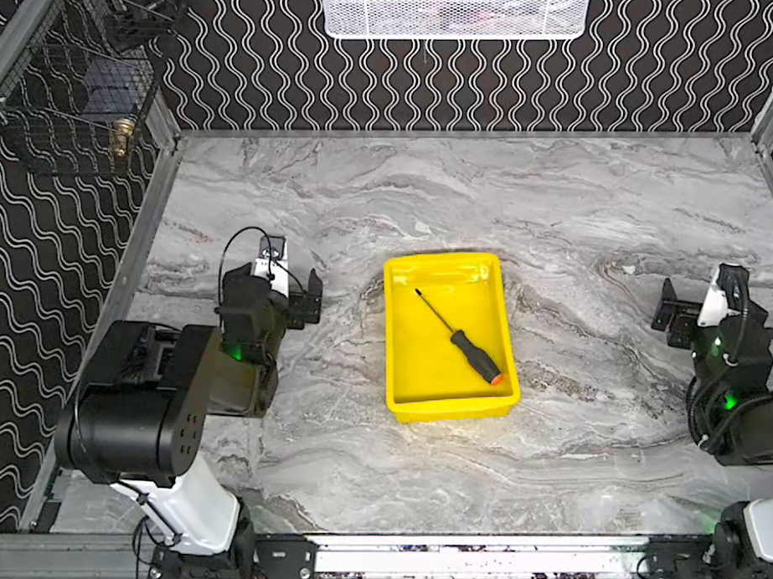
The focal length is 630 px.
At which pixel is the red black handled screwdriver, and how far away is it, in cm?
(474, 356), 91.8 cm
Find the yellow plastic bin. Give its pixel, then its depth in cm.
(448, 345), 94.4 cm
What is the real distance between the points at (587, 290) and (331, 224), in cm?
45.0
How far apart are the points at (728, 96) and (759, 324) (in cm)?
61.6
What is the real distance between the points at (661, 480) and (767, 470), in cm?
14.6
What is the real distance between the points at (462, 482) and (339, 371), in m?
0.235
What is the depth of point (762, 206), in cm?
112.1
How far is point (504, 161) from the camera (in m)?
1.195
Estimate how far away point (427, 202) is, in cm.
112.9
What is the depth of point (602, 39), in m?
1.115
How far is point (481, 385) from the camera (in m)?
0.902
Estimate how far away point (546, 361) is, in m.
0.938
